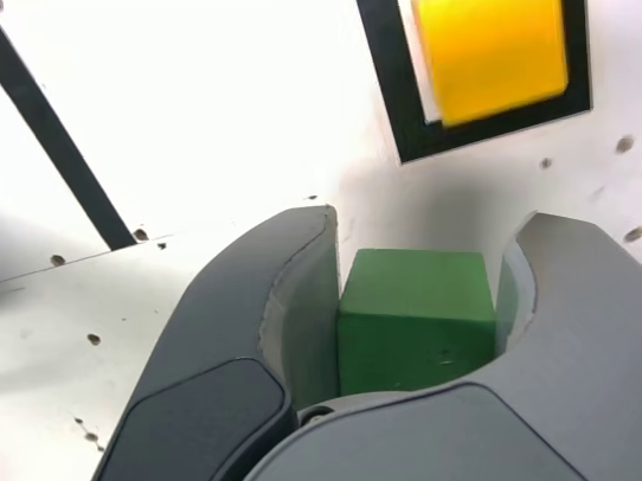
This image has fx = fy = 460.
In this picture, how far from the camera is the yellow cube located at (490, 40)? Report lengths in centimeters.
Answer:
17.7 centimetres
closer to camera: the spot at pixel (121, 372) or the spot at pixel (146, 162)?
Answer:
the spot at pixel (146, 162)
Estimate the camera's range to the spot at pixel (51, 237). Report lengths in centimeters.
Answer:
29.7 centimetres
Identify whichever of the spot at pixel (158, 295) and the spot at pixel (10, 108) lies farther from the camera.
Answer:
the spot at pixel (158, 295)
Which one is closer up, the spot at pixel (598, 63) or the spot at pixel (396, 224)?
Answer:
the spot at pixel (598, 63)
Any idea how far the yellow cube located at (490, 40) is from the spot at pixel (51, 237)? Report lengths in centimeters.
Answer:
27.5 centimetres
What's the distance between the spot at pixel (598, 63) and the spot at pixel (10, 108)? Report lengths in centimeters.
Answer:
30.4 centimetres
